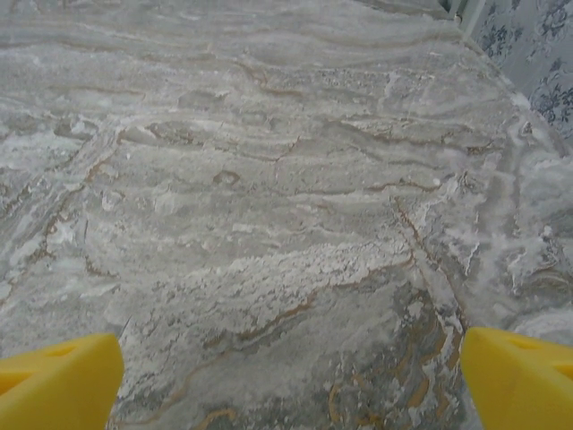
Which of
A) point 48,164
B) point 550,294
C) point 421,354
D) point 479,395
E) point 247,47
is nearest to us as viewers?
point 479,395

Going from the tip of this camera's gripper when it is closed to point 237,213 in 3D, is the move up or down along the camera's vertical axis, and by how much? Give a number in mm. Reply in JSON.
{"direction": "up", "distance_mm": 36}

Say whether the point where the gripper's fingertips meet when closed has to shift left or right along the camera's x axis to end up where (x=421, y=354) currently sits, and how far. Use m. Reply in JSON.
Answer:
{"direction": "right", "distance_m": 0.056}

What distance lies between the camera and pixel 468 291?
166 millimetres

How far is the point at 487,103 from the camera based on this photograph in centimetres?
26.2

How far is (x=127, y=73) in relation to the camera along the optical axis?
0.259m

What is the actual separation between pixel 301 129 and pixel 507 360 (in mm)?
183

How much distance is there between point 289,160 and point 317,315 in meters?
0.097

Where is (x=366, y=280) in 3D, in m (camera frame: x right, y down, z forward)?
(0.038, 0.031, 0.167)

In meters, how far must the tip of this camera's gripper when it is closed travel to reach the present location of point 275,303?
0.065

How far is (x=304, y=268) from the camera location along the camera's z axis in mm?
169

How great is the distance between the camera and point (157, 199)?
189mm

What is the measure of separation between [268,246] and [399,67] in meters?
0.204

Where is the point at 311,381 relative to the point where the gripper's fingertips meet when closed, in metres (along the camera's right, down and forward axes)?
(0.008, 0.031, 0.045)

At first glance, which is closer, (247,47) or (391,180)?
(391,180)

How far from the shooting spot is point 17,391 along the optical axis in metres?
0.064

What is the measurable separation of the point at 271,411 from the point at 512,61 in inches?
16.02

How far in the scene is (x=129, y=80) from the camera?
253 millimetres

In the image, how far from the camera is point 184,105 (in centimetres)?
23.9

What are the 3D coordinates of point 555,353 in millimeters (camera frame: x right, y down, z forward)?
(57, 29, 73)

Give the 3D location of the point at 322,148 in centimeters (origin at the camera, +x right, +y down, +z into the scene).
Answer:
(2.2, -4.2, 22.1)

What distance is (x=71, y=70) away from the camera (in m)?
0.257

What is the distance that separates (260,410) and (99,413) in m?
0.064

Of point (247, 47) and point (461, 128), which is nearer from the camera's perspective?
point (461, 128)

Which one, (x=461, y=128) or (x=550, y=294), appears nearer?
(x=550, y=294)

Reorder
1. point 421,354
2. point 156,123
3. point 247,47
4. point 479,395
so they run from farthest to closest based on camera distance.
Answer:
point 247,47 → point 156,123 → point 421,354 → point 479,395

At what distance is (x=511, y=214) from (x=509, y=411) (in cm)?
15.1
